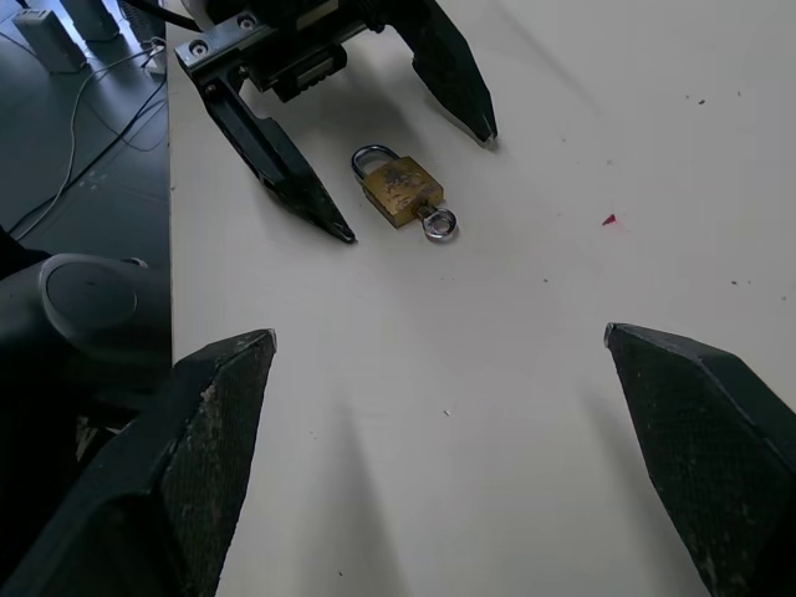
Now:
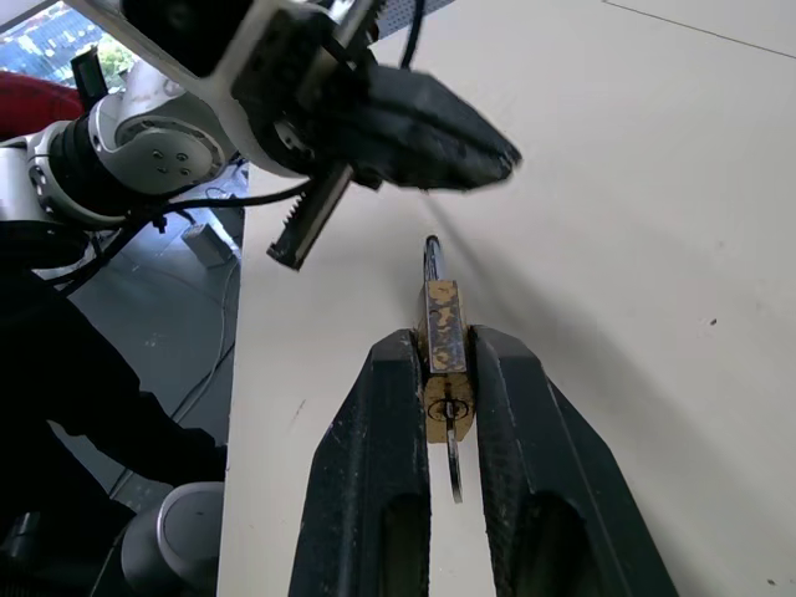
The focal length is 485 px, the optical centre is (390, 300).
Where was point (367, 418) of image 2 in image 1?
on the gripper
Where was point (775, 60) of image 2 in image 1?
out of view
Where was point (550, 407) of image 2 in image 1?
on the gripper
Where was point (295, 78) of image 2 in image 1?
out of view
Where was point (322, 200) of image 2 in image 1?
moved
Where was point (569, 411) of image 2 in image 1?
on the gripper
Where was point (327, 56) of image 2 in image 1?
out of view
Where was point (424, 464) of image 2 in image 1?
on the gripper
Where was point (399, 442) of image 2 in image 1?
on the gripper
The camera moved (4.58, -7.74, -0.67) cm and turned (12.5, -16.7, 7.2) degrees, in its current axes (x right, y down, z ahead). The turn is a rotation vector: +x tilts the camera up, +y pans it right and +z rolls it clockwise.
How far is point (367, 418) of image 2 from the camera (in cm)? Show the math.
Match in image 1: it moves with the camera, so can't triangulate
Depth by eye ≈ 6.8 cm
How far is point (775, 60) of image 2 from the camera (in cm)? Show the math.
Match in image 1: out of view, so can't triangulate
Depth by eye ≈ 25.4 cm
